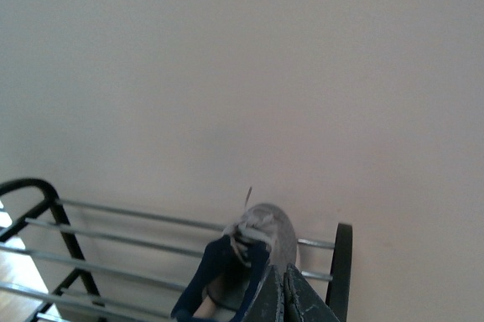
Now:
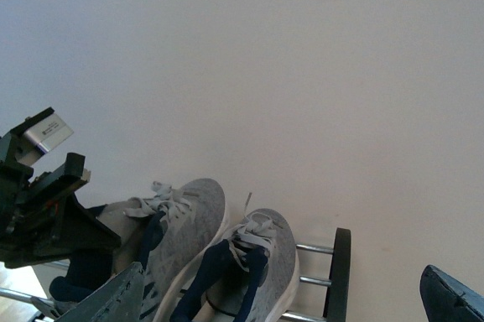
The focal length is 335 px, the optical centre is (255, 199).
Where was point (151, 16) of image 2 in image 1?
[151, 10]
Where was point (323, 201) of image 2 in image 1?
[324, 196]
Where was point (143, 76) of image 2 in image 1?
[143, 71]
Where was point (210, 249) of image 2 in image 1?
[211, 244]
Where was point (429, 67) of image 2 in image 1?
[432, 60]
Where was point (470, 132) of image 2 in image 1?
[473, 127]
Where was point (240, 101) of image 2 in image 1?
[241, 95]
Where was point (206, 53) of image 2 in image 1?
[207, 47]
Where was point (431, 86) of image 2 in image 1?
[434, 80]
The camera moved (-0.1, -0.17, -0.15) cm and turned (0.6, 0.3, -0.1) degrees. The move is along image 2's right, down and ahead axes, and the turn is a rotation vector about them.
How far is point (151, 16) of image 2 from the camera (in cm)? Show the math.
Same point in image 1: (151, 10)
Lens distortion: small
Without the rotation = (151, 10) rotated by (-0.6, -0.3, 0.1) degrees = (150, 14)
Disparity in y = 14 - 16 = -2 px, too small to triangulate
Estimated depth ≈ 40.4 cm
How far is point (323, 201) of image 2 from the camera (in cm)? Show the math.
Same point in image 1: (324, 196)
Lens distortion: small
Without the rotation = (324, 196) rotated by (-0.6, -0.3, 0.1) degrees = (322, 200)
Disparity in x = 322 - 323 = -1 px, too small to triangulate
Estimated depth ≈ 48.8 cm
